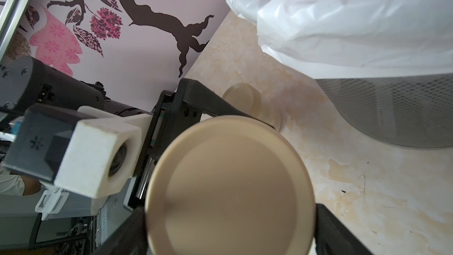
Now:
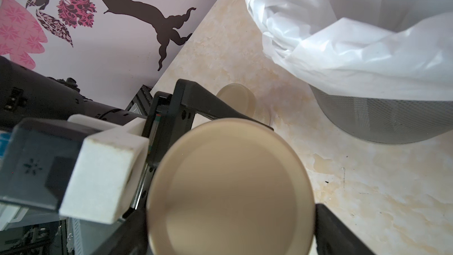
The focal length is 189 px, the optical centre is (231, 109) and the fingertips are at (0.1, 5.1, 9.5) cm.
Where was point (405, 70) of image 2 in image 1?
[364, 22]
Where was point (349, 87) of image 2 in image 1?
[327, 65]
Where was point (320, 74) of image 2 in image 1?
[291, 50]
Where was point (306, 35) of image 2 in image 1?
[264, 4]
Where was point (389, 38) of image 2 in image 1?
out of view
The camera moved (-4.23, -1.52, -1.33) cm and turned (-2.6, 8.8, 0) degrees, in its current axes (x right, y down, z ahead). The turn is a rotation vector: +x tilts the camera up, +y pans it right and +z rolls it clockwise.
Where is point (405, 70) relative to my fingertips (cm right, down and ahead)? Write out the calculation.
Match in image 1: (364, 22)
Lens distortion: small
Without the rotation = (364, 22) rotated by (2.6, -8.8, 0) degrees = (327, 20)
Parallax in x = 327 - 405 = -78 px
Pixels from centre = 327 - 231 = 96 px
Depth = (focal length * move right - pixels from centre * move ahead) / parallax = (189 * (-4.23) - 96 * (-1.33)) / (-78) = (-799.47 - (-127.68)) / (-78) = -671.79 / (-78) = 8.6 cm
Right of the camera = (x - centre x) * depth / focal length = (405 - 231) * 8.6 / 189 = 7.9 cm
Down from the camera = (y - centre y) * depth / focal length = (70 - 109) * 8.6 / 189 = -1.8 cm
From the fingertips = (right, down, depth) - fingertips = (7.9, -1.8, 8.6) - (0.1, 5.1, 9.5) = (7.8, -6.9, -0.9) cm
Is that point where the fingertips would close? no
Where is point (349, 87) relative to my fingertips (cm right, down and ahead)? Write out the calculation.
Match in image 1: (327, 65)
Lens distortion: small
Without the rotation = (327, 65) rotated by (2.6, -8.8, 0) degrees = (294, 59)
Parallax in x = 294 - 349 = -55 px
Pixels from centre = 294 - 231 = 63 px
Depth = (focal length * move right - pixels from centre * move ahead) / parallax = (189 * (-4.23) - 63 * (-1.33)) / (-55) = (-799.47 - (-83.79)) / (-55) = -715.68 / (-55) = 13.0 cm
Right of the camera = (x - centre x) * depth / focal length = (349 - 231) * 13.0 / 189 = 8.1 cm
Down from the camera = (y - centre y) * depth / focal length = (87 - 109) * 13.0 / 189 = -1.5 cm
From the fingertips = (right, down, depth) - fingertips = (8.1, -1.5, 13.0) - (0.1, 5.1, 9.5) = (8.0, -6.6, 3.5) cm
Is that point where the fingertips would close? no
